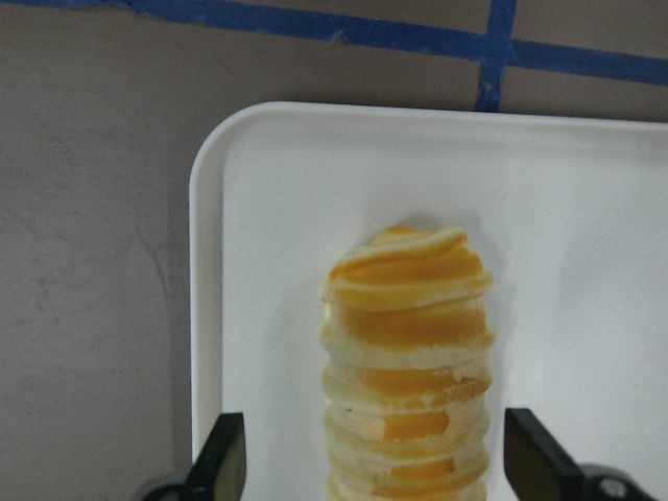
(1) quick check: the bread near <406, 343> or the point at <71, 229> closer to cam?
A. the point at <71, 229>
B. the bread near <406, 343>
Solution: B
